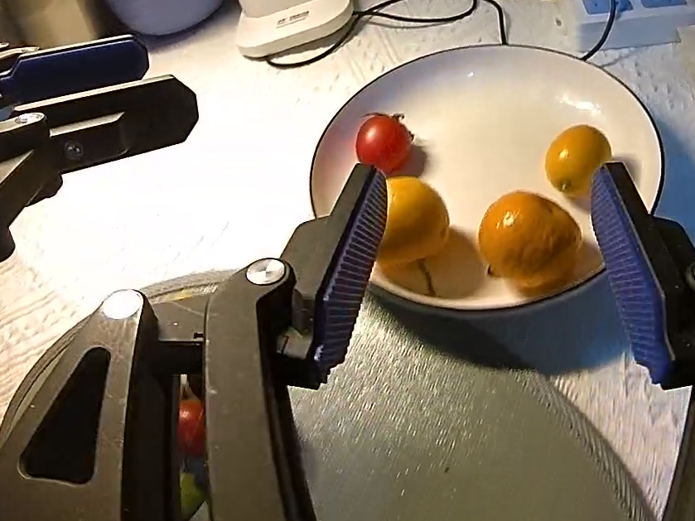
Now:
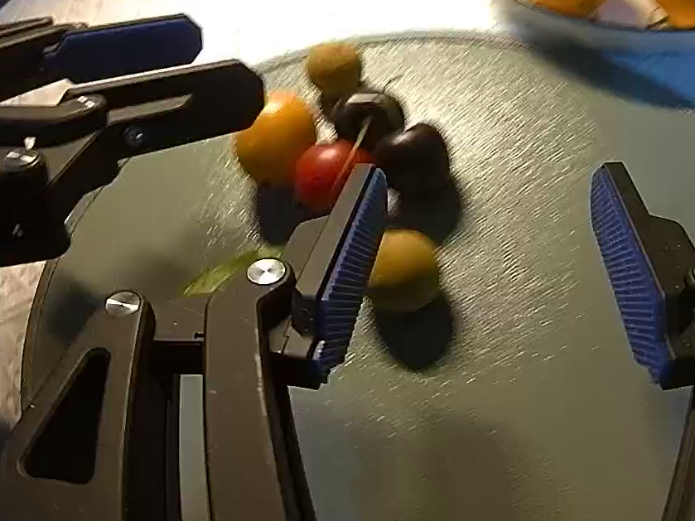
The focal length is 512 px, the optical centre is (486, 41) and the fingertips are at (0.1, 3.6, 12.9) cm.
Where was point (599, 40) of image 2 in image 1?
[434, 312]
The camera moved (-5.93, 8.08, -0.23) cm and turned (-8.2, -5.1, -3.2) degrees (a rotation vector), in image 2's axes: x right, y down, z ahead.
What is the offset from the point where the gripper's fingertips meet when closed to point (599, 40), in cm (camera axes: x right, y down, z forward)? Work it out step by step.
Match in image 1: (434, 312)
Lens distortion: too large to triangulate
Estimated depth ~ 20.7 cm
Right of the camera = (x - centre x) * depth / focal length = (599 - 486) * 20.7 / 512 = 4.6 cm
Down from the camera = (y - centre y) * depth / focal length = (40 - 41) * 20.7 / 512 = 0.0 cm
From the fingertips = (right, down, depth) - fingertips = (4.6, 0.0, 20.7) - (0.1, 3.6, 12.9) = (4.5, -3.6, 7.8) cm
If I closed now, would that point be between the fingertips? no
